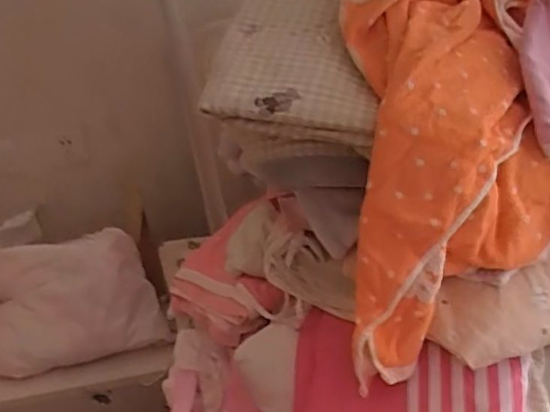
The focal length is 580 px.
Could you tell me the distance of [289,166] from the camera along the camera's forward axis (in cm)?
76.7

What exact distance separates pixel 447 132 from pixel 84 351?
81.2 cm

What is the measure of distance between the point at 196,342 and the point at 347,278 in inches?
14.63

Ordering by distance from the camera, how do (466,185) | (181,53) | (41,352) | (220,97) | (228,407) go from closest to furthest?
(466,185) < (220,97) < (228,407) < (181,53) < (41,352)

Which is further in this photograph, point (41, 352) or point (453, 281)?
point (41, 352)

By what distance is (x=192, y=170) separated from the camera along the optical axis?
4.129ft

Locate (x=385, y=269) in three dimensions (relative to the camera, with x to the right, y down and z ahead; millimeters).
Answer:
(128, 73, 672)

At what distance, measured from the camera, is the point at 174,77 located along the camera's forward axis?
1.080 m

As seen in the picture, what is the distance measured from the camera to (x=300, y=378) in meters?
0.850

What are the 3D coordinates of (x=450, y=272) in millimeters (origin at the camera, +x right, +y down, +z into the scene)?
(220, 83, 723)

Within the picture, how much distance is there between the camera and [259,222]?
923 millimetres

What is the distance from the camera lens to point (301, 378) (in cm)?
84.9

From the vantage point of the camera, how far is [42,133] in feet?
4.329

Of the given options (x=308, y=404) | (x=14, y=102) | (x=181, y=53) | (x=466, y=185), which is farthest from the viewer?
(x=14, y=102)

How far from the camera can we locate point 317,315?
0.856 meters

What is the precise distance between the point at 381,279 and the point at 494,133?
21.7cm

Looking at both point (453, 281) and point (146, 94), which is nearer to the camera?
point (453, 281)

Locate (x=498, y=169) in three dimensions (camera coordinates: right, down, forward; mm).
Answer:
(259, -42, 661)

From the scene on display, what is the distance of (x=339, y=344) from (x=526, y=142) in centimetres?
37.1

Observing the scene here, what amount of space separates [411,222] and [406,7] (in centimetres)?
29.9

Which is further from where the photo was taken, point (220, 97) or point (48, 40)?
point (48, 40)

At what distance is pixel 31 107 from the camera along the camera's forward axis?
1.289m

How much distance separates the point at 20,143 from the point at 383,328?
0.975 metres
